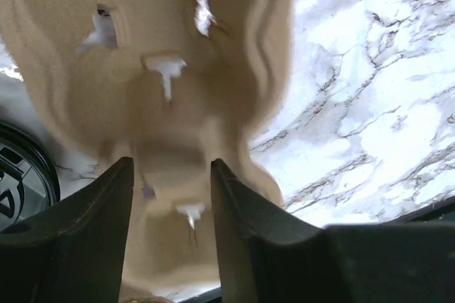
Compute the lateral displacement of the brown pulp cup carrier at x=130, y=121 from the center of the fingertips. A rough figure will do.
0.02 m to the left
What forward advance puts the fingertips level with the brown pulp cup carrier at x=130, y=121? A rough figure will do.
0.02 m
